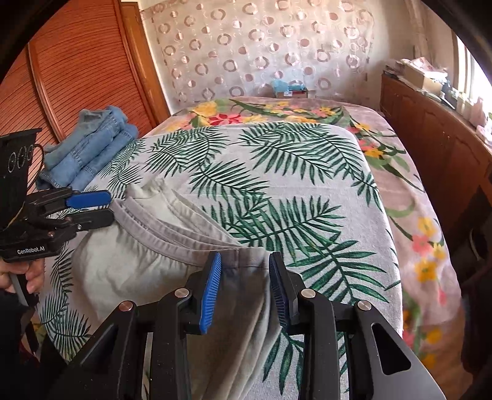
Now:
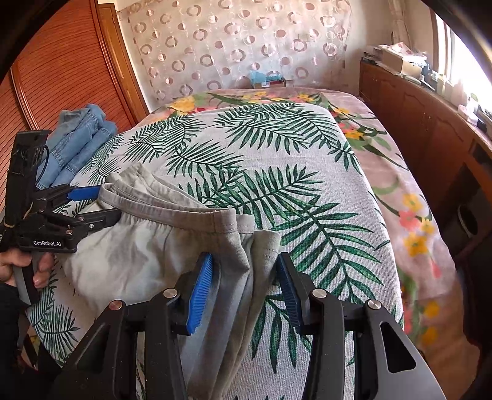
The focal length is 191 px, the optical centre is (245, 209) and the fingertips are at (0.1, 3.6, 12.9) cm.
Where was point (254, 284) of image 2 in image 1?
[270, 319]
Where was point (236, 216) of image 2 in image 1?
[259, 250]
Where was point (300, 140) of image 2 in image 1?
[325, 168]
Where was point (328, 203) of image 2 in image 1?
[347, 241]
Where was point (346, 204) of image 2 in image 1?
[364, 242]
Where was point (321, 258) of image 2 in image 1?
[335, 296]
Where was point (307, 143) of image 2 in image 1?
[332, 172]
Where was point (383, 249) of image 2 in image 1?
[392, 289]
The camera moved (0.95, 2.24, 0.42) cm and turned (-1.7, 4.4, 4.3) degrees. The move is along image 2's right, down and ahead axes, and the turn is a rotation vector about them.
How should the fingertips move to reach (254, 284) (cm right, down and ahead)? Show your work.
Match in image 1: (270, 319)
Lens distortion: too large to triangulate
Depth by eye ~ 11.5 cm
Right of the camera ~ 0.6 cm
Down from the camera ~ 4.8 cm
Offset = (right, down, depth) - fingertips = (0.6, 4.8, 11.5) - (0.1, 3.6, 12.9) = (0.5, 1.2, -1.4) cm
Is that point where the fingertips would close? yes
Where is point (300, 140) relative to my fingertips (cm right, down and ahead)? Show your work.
Match in image 1: (325, 168)
Lens distortion: too large to triangulate
Depth by eye ~ 22.4 cm
Right of the camera ~ 7.1 cm
Down from the camera ~ -8.9 cm
Offset = (right, down, depth) - fingertips = (7.1, -8.9, 22.4) - (0.1, 3.6, 12.9) = (7.0, -12.5, 9.5) cm
Is that point where the fingertips would close? no
